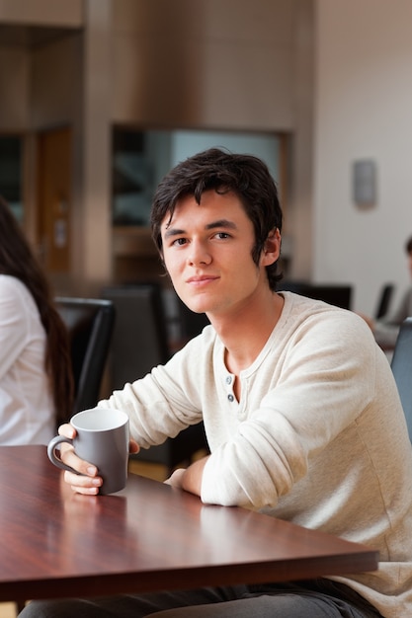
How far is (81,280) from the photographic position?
7.39m

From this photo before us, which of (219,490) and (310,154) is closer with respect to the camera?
(219,490)

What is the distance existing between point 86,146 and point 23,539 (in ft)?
20.6

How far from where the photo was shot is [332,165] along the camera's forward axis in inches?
299

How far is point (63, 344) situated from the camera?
2660 millimetres

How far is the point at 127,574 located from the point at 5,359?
5.20 ft

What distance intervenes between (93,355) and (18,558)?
155cm

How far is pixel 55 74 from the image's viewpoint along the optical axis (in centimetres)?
759

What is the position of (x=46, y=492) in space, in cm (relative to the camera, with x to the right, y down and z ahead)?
(-22, 26, 148)

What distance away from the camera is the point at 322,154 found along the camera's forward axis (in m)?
7.73

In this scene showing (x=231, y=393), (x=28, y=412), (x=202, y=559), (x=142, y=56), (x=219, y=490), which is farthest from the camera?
(x=142, y=56)

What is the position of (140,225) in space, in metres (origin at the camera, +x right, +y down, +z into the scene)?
(-0.47, -0.60, 7.68)

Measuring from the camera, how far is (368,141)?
23.2 feet

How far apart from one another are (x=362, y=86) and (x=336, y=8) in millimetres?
682

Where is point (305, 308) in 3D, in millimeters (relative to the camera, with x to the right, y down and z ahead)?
(150, -1, 1603)

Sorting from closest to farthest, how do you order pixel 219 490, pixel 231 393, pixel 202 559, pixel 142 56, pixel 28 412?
pixel 202 559 → pixel 219 490 → pixel 231 393 → pixel 28 412 → pixel 142 56

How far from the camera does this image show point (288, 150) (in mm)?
7953

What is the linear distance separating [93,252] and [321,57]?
2.17 m

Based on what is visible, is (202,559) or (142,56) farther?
(142,56)

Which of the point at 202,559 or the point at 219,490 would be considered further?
the point at 219,490

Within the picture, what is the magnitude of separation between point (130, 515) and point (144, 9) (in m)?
6.53

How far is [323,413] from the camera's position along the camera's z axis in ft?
4.57

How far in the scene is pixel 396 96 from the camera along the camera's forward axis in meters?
6.75
